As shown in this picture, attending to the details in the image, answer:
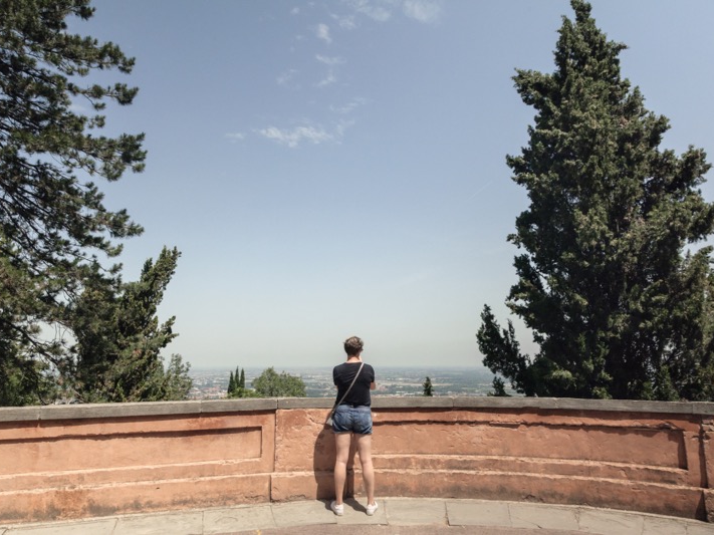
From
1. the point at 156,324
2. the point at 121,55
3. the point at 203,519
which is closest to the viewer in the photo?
the point at 203,519

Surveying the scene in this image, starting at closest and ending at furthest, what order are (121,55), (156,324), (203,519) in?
(203,519) < (121,55) < (156,324)

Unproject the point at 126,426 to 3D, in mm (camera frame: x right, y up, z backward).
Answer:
(-2461, -1691, -4923)

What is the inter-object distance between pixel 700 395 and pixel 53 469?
75.2 feet

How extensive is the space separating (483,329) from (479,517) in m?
19.7

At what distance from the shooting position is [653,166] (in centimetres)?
2227

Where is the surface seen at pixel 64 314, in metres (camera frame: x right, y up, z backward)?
(-8.00, -1.29, -12.63)

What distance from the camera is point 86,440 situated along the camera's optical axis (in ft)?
15.9

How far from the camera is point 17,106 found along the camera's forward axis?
1138 centimetres

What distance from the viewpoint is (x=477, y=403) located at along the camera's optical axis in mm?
5508

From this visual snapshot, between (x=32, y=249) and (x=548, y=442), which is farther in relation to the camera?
(x=32, y=249)

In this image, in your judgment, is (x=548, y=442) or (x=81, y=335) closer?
(x=548, y=442)

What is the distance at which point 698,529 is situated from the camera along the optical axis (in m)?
4.66

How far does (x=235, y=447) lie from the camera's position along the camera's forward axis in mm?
5234

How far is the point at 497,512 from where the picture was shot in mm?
4957

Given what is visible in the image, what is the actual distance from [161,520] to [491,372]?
67.5ft

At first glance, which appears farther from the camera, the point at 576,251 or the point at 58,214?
the point at 576,251

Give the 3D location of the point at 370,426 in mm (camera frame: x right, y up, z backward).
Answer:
(138, -1685, -4918)

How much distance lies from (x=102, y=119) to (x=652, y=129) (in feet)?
76.9

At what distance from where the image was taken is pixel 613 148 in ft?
68.0

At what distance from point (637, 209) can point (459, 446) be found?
2078cm

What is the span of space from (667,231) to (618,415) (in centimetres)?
1752

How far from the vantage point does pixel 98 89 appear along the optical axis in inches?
477
